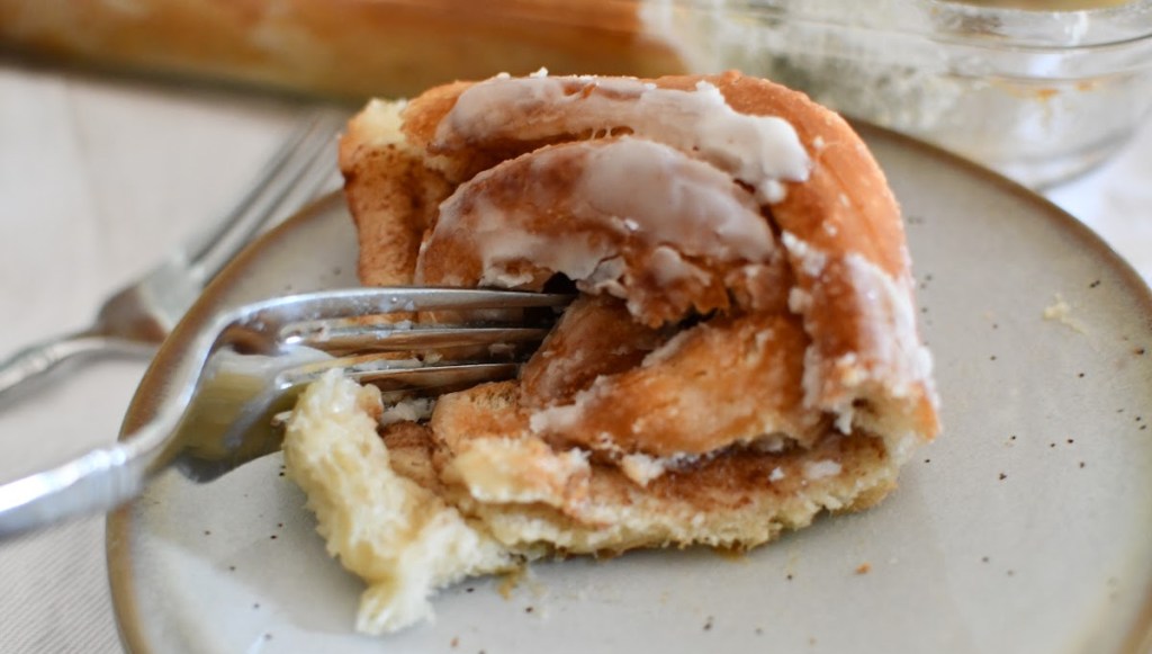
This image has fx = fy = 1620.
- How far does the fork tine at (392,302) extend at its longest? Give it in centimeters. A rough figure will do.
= 5
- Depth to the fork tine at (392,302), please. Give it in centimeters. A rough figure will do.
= 24
